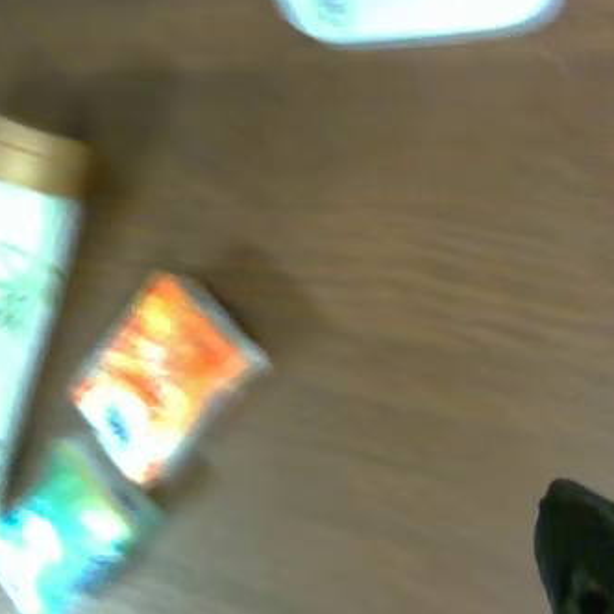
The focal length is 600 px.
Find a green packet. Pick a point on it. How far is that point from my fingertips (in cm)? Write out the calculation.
Where the fingertips would meet: at (222, 514), depth ≈ 9.5 cm
Green packet: at (71, 533), depth ≈ 24.9 cm
Ahead = object depth - fingertip depth = 24.9 - 9.5 = 15.4 cm
Right of the fingertips ≈ -6.3 cm
Down from the fingertips ≈ 6.5 cm
Straight-line distance = sqrt(ahead^2 + right^2 + down^2) = sqrt(15.4^2 + (-6.3)^2 + 6.5^2) = 17.9 cm
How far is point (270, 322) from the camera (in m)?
0.253
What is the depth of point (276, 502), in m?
0.248
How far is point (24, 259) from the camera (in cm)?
26.7
